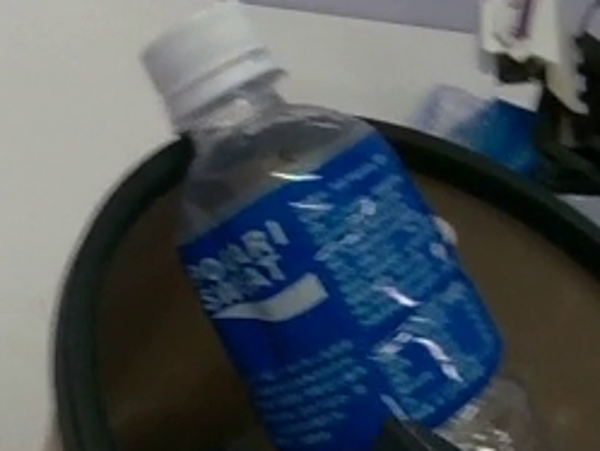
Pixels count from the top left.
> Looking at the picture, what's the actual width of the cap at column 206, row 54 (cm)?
approximately 2.8 cm
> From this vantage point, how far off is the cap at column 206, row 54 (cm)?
approximately 23.1 cm
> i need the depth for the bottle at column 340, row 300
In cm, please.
approximately 21.8 cm
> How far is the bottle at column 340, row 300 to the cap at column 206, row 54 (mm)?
approximately 69 mm
